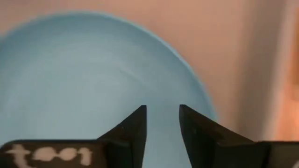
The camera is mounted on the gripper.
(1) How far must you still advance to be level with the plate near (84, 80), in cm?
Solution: 5.9 centimetres.
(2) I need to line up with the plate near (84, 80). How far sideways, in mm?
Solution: Left by 82 millimetres.
